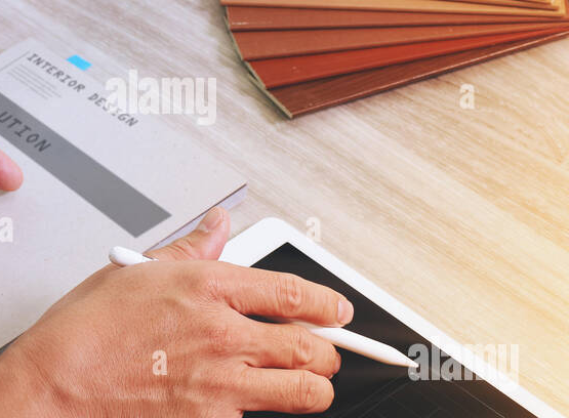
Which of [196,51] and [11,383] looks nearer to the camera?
[11,383]

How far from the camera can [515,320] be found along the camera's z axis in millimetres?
939

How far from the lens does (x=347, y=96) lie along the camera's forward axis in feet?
3.57

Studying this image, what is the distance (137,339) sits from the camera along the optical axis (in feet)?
2.64

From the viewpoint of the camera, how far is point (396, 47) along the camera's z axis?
1128 mm

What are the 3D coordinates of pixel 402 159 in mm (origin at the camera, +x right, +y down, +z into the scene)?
(106, -46, 1049)

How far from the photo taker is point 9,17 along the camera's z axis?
43.8 inches

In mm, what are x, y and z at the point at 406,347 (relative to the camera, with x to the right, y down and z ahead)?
(93, 106, 895)

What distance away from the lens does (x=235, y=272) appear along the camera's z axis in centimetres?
84

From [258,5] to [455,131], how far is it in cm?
23

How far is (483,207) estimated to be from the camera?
102 centimetres

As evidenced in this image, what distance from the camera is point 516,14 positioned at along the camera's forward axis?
1.15 metres

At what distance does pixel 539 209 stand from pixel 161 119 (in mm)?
346

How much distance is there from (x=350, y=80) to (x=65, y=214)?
323mm

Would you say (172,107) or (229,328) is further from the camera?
(172,107)

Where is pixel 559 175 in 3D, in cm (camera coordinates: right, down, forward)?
(25, -3, 105)

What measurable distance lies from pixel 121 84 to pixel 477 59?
0.35 metres

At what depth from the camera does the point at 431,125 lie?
3.56 feet

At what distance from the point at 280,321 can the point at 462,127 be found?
31 centimetres

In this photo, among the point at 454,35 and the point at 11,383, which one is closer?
the point at 11,383

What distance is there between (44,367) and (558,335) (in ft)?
1.35
